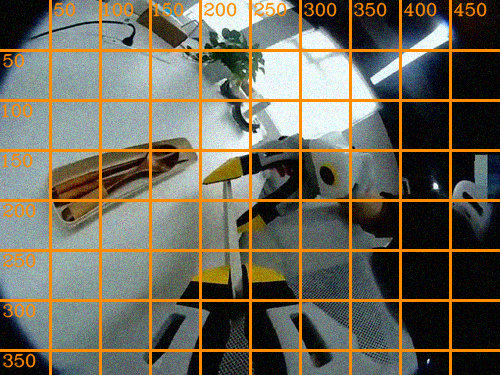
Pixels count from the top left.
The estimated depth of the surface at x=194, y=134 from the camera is 357 millimeters.
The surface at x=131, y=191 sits 158 millimeters from the camera.
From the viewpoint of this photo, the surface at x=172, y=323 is 47 millimeters away.
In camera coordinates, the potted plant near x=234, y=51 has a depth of 683 millimeters.
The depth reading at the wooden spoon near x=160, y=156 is 198 millimeters.
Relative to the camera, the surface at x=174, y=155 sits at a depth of 221 millimeters.
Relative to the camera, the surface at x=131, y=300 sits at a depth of 100 millimeters.
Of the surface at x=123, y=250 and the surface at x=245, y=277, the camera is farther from the surface at x=123, y=250.
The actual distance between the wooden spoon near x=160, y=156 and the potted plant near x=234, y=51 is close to 875 millimeters.
